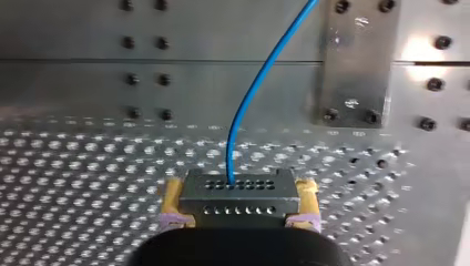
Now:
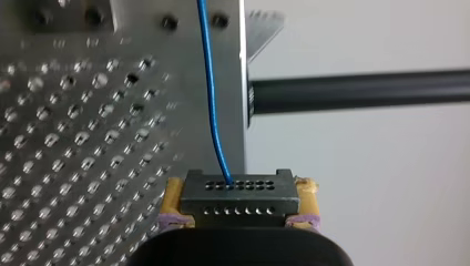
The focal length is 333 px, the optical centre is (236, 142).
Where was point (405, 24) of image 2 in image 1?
out of view
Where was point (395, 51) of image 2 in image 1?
out of view
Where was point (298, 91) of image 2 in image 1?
out of view
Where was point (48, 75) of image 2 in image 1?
[317, 153]
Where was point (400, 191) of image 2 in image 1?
out of view
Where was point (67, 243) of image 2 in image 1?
out of view
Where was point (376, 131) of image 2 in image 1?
out of view
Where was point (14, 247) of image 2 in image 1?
out of view
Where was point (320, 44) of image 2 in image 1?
out of view
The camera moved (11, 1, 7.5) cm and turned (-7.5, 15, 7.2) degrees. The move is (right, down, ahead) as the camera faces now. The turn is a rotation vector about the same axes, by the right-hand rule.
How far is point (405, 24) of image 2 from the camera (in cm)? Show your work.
Same point in image 1: out of view, so can't triangulate
Depth ~ 25.8 cm
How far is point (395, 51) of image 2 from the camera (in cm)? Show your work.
Same point in image 1: out of view, so can't triangulate
Depth ~ 26.6 cm
